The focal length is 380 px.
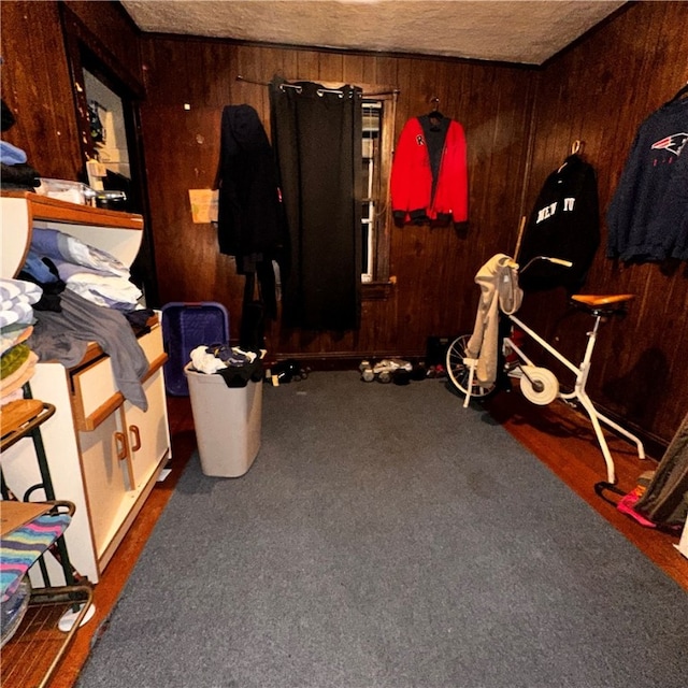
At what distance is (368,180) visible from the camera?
3.03 meters

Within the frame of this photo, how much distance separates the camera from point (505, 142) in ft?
10.0

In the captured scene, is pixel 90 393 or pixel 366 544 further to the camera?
pixel 366 544

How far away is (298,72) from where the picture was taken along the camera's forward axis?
272 cm

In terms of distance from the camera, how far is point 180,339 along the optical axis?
9.11 feet

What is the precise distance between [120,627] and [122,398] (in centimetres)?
69

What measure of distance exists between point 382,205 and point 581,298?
64.6 inches

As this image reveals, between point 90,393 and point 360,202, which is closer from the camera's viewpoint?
point 90,393

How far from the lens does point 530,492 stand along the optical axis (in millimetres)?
1768

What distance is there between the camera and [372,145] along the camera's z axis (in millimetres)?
2980

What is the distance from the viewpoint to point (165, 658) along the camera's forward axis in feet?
3.45

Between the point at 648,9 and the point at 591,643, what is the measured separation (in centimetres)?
297

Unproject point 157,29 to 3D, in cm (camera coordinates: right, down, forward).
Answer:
(-122, -206, 250)

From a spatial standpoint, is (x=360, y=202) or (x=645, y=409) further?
(x=360, y=202)

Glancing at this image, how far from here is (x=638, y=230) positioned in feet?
6.78

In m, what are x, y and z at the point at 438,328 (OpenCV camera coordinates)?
(0.83, -0.14, 3.37)

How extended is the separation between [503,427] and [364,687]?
1.72 metres

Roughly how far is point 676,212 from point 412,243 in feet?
5.47

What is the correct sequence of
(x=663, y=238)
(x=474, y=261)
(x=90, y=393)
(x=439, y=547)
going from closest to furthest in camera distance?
(x=90, y=393), (x=439, y=547), (x=663, y=238), (x=474, y=261)

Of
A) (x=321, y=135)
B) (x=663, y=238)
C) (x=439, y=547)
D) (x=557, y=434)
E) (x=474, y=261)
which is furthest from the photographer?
(x=474, y=261)

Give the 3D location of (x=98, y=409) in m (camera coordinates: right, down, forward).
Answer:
(-0.78, 0.21, 1.21)

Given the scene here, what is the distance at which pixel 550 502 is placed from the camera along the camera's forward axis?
67.1 inches

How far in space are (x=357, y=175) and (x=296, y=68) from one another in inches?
33.3
